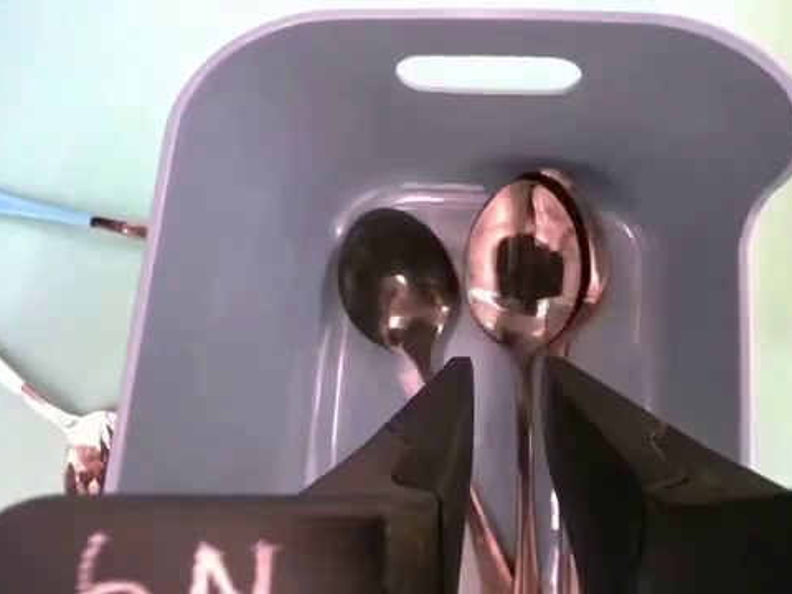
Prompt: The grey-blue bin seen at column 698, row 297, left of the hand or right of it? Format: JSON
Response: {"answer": "right"}

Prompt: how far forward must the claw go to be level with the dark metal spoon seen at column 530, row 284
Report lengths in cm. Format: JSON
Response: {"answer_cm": 5.8}

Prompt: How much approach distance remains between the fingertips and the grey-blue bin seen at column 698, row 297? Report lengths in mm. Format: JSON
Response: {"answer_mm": 52}

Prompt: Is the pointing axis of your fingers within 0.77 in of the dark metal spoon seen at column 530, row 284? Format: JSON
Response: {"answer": true}

